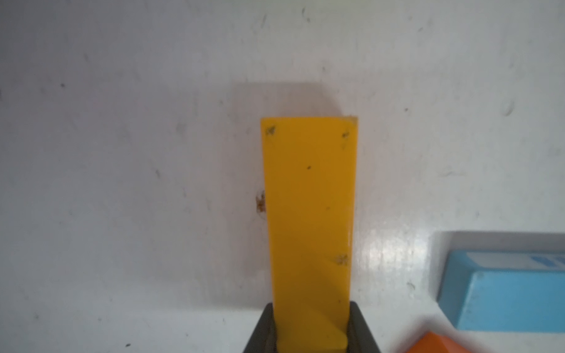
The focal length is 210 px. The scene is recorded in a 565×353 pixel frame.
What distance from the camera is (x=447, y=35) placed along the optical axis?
0.066m

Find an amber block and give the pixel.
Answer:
[308, 219]

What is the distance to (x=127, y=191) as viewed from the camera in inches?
3.59

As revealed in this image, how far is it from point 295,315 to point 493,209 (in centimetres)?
8.7

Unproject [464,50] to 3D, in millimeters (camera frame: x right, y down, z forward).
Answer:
(60, -39, 66)

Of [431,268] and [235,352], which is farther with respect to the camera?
[235,352]

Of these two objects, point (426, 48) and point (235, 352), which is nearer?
point (426, 48)

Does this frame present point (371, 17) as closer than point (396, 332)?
Yes

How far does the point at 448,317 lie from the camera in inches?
3.15

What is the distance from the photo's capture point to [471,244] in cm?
8.0

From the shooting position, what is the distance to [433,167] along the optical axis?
0.244ft

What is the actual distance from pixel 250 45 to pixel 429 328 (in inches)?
5.44

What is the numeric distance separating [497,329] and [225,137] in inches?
5.18

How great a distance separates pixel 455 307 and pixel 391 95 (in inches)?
3.36

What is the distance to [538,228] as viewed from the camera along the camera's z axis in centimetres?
7.6

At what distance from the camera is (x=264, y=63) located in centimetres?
7.6

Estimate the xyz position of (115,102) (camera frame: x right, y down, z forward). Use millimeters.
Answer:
(-61, -25, 84)

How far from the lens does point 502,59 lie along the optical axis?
0.065 metres
